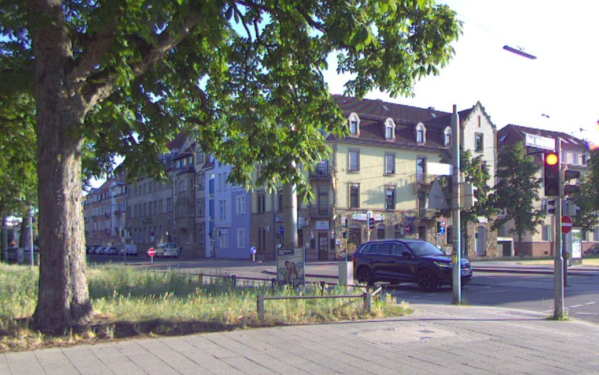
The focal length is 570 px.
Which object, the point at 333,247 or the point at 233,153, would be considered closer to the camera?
the point at 233,153

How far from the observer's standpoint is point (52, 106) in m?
7.84

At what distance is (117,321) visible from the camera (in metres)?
7.88

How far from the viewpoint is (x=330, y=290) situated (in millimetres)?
11429

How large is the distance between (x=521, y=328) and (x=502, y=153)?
45.4 meters

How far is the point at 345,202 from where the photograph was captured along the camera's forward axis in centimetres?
5626

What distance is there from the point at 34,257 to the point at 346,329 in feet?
14.5

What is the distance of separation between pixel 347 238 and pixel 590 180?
1215 inches

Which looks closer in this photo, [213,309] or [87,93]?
[87,93]

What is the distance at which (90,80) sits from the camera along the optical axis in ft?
27.2

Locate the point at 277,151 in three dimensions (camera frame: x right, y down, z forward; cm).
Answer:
(-45, -70, 1206)

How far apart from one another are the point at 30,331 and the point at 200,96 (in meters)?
5.59

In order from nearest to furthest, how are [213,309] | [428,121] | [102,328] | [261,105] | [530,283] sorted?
[102,328] < [213,309] < [261,105] < [530,283] < [428,121]

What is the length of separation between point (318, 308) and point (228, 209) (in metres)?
61.3

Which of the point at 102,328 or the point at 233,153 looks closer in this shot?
the point at 102,328

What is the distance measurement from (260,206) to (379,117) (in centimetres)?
1621

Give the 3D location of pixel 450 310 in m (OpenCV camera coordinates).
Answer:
(2.91, 2.27, 10.69)

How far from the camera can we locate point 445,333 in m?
8.09

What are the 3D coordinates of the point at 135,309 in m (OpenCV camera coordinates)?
(-2.52, 1.80, 8.71)

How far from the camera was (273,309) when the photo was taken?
9.18 metres

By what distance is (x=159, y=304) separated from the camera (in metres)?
9.73

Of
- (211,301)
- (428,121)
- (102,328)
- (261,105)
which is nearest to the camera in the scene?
(102,328)

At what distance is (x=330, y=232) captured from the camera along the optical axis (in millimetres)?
55349
